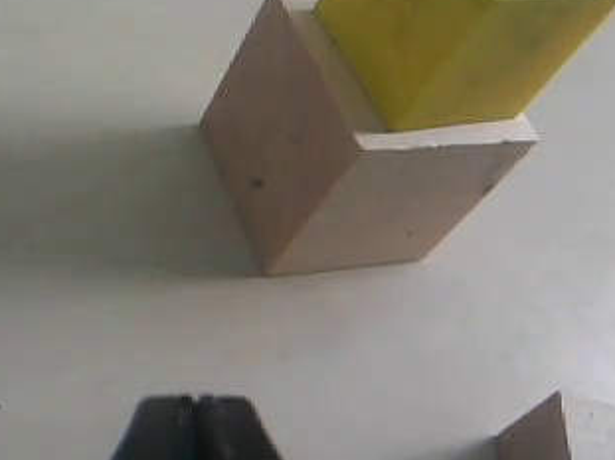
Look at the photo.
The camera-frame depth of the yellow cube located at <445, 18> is 0.303 metres.
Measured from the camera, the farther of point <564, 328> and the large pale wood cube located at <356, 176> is point <564, 328>.
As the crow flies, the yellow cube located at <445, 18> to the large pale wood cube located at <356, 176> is 0.060 metres.
